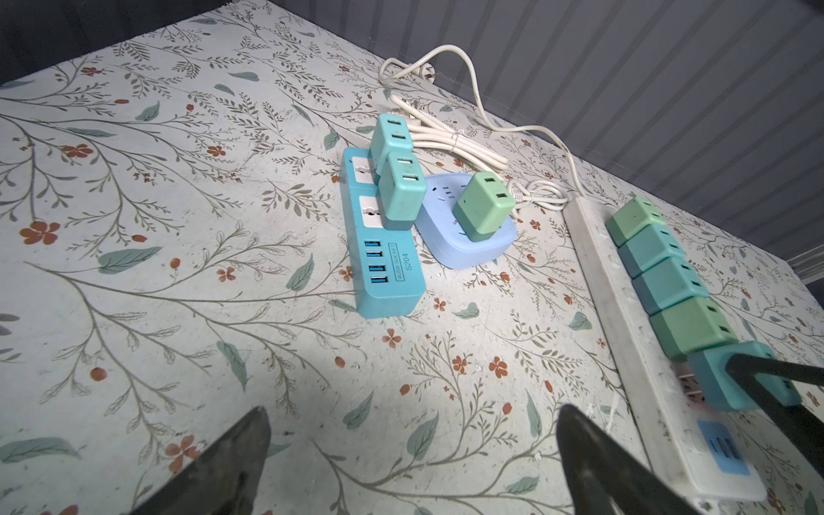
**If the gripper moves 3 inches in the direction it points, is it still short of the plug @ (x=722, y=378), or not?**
Yes.

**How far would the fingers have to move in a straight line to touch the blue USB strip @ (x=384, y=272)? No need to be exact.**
5 inches.

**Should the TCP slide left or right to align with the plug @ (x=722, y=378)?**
Right.

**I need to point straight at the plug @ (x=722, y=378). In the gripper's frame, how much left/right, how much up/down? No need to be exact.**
It's 10 inches right and 4 inches down in the gripper's frame.

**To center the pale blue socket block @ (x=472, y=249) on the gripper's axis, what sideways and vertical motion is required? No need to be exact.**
2 inches right; 1 inch down.

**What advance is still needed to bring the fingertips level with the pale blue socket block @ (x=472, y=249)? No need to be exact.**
7 inches.

